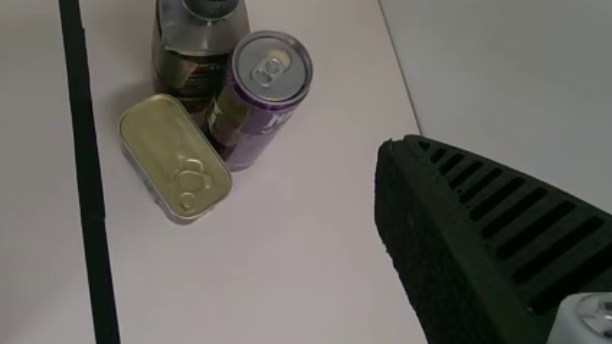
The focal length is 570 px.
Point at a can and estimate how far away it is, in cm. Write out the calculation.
Pixel: (270, 68)
Opposite edges: (226, 76), (285, 122)
Span in pixels = √((285 − 226)² + (122 − 76)²) = 75 px
True span ≈ 5.2 cm
Depth = focal length × true span / span in pixels = 570 × 5.2 / 75 = 39.5 cm
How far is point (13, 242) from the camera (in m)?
0.44
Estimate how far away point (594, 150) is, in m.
0.37
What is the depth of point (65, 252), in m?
0.45
